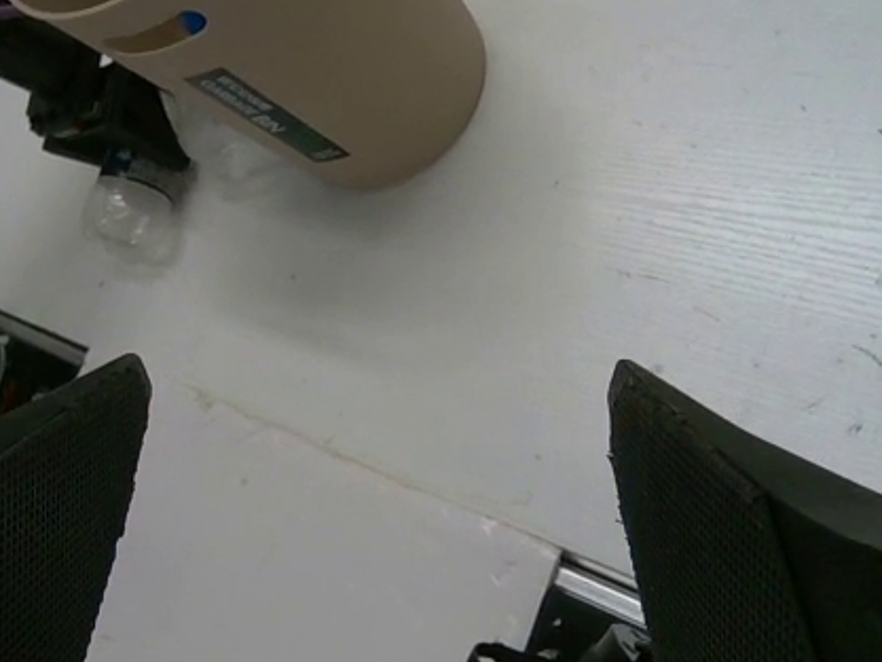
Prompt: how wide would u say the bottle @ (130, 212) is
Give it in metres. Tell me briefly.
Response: The width across the bottle @ (130, 212) works out to 0.070 metres.

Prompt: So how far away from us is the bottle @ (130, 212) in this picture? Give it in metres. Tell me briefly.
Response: The bottle @ (130, 212) is at a depth of 0.629 metres.

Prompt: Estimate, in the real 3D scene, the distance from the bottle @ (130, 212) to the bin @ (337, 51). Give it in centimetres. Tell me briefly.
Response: A string stretched from the bottle @ (130, 212) to the bin @ (337, 51) would measure 27.2 centimetres.

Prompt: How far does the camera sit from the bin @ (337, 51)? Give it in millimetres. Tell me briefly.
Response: The distance between the lens and the bin @ (337, 51) is 432 millimetres.

